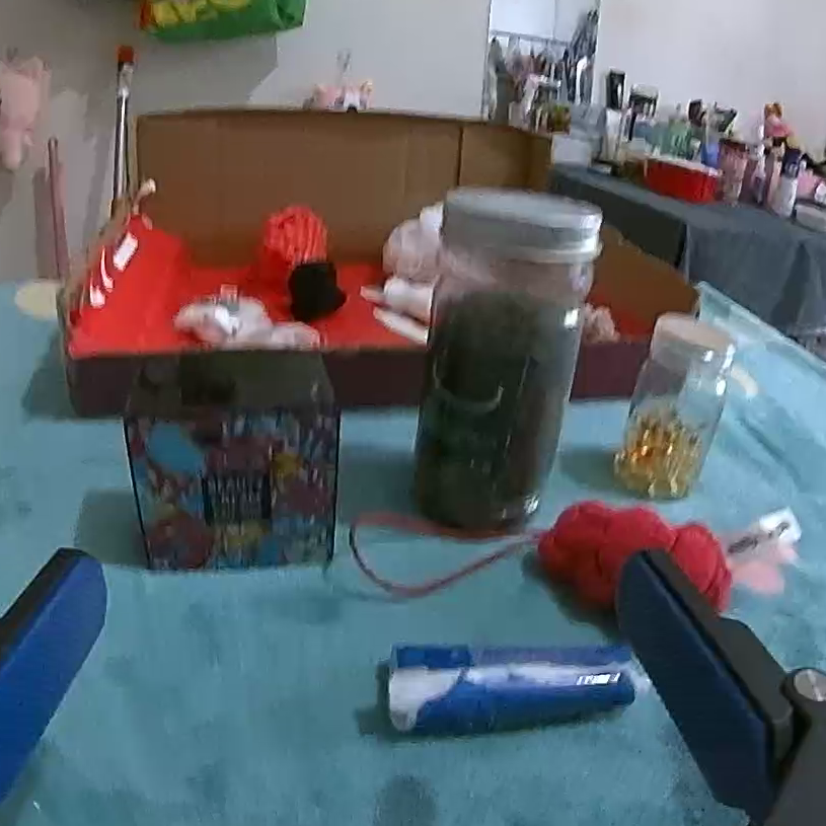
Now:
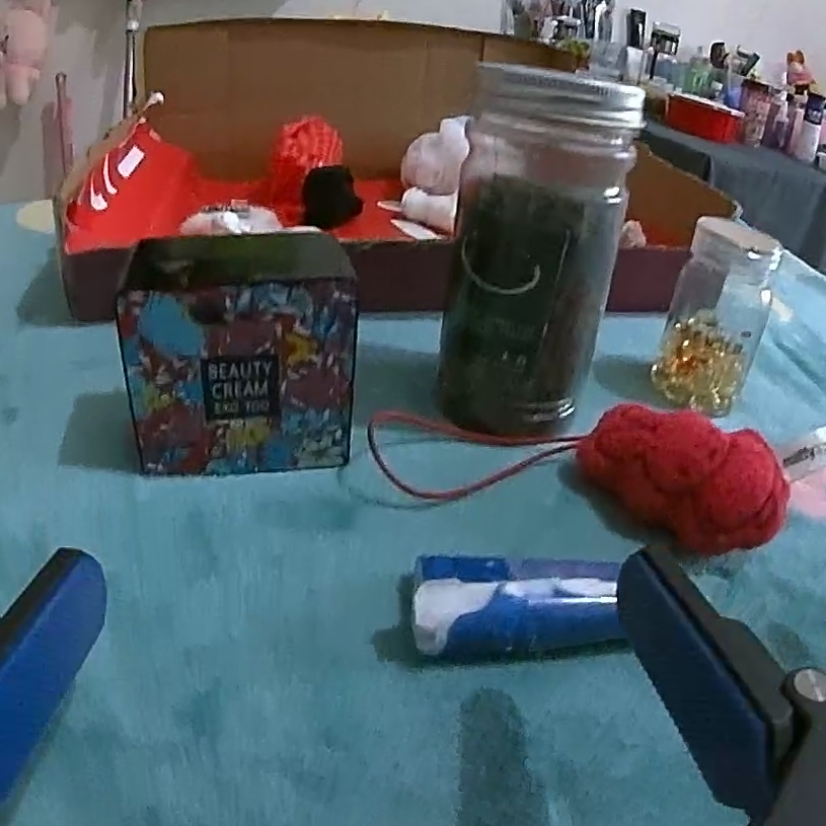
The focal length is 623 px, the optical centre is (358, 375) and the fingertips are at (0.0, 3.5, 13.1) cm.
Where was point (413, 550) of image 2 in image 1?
[389, 639]
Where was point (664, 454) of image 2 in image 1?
[614, 550]
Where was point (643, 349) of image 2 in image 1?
[608, 436]
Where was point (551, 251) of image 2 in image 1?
[513, 373]
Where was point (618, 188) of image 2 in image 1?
[577, 311]
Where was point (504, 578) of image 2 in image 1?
[467, 665]
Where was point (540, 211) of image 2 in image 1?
[503, 335]
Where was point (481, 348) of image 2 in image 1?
[452, 455]
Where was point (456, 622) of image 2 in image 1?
[424, 705]
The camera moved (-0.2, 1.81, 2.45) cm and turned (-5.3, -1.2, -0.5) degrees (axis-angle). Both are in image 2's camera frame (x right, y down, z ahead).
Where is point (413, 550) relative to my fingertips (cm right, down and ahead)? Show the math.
Match in image 1: (389, 639)
Lens distortion: too large to triangulate
Depth by eye ≈ 17.1 cm
Right of the camera ≈ 1.5 cm
Down from the camera ≈ 5.0 cm
From the fingertips = (right, down, depth) − fingertips = (1.5, 5.0, 17.1) − (0.0, 3.5, 13.1) = (1.5, 1.5, 4.0) cm
Would the fingertips close on that exact spot? no
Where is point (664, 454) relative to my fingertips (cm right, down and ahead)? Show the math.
Match in image 1: (614, 550)
Lens distortion: too large to triangulate
Depth by eye ≈ 17.5 cm
Right of the camera ≈ 9.4 cm
Down from the camera ≈ 2.5 cm
From the fingertips = (right, down, depth) − fingertips = (9.4, 2.5, 17.5) − (0.0, 3.5, 13.1) = (9.4, -1.0, 4.4) cm
Would the fingertips close on that exact spot? no
